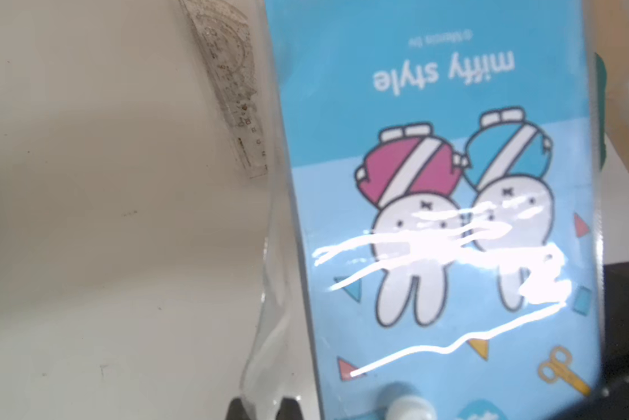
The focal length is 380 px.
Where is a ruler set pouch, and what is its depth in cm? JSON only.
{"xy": [426, 55], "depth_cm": 9.0}
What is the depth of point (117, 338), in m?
0.217
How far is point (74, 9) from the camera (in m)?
0.277
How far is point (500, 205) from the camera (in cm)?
9.6
